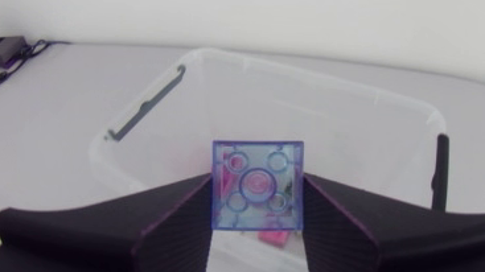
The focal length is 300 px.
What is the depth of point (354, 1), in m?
0.540
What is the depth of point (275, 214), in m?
0.099
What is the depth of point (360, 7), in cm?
54.6
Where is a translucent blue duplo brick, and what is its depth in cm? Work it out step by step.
Pixel: (257, 185)
Edges: (257, 141), (257, 231)
Span in the image = 231 - 141 = 90 px
Actual span ≈ 3.2 cm
Depth = focal length × actual span / span in the image = 300 × 3.2 / 90 = 10.7 cm
